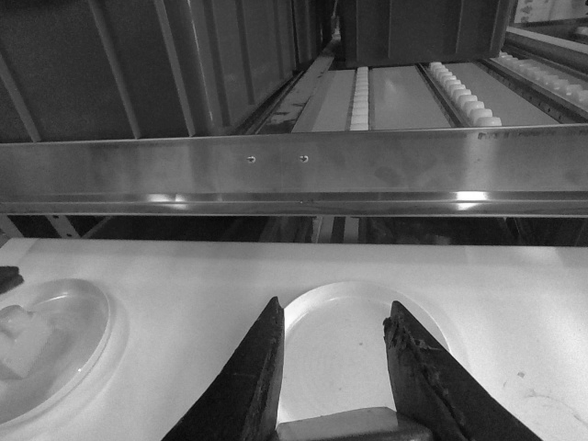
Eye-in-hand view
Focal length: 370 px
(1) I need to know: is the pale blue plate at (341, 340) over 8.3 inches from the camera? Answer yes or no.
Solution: yes
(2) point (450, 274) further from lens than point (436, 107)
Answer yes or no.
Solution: no
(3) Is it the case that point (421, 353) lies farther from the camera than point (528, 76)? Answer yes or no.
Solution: no
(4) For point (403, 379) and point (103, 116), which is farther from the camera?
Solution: point (103, 116)
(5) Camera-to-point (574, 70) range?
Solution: 24.6 inches
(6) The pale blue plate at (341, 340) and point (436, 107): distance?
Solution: 16.5 inches
